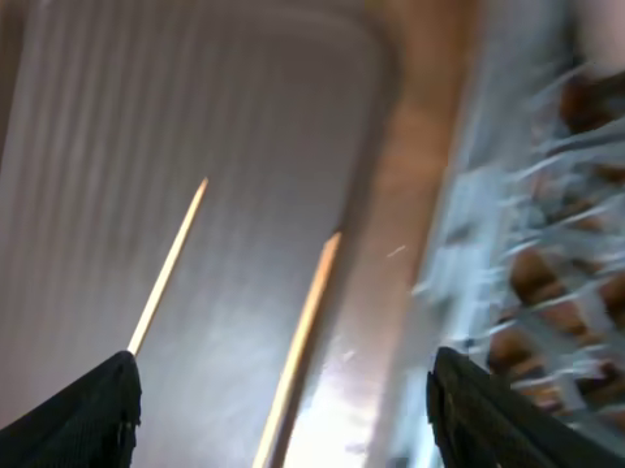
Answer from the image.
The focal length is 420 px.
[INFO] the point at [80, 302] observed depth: 32 cm.
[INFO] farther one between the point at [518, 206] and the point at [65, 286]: The point at [65, 286].
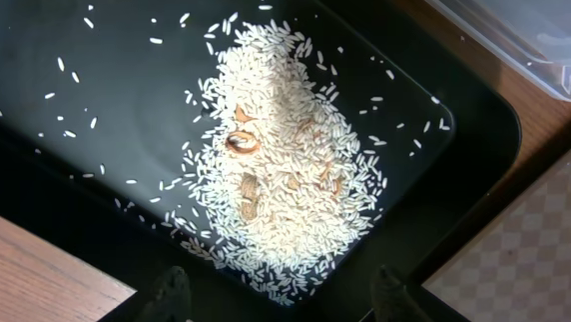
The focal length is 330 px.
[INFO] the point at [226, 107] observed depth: 18 cm.
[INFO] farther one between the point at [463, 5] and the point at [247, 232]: The point at [247, 232].
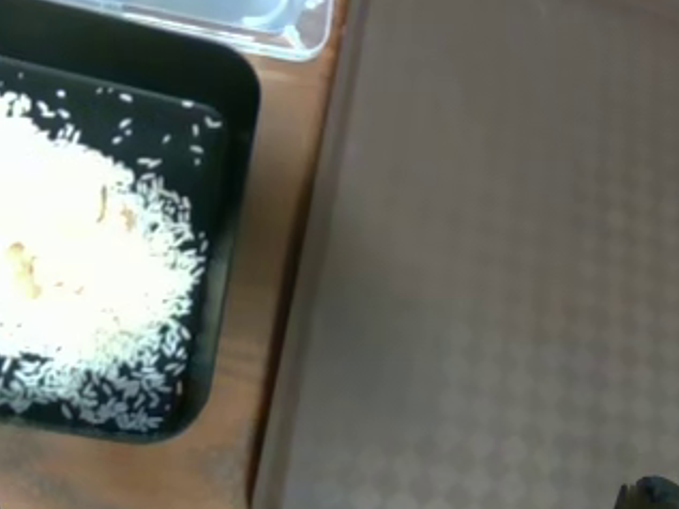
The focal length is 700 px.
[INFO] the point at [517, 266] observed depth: 37 cm.
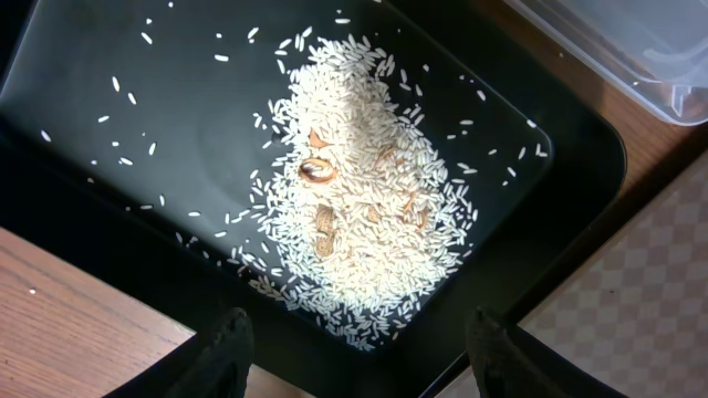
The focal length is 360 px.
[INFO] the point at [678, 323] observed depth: 22 cm.
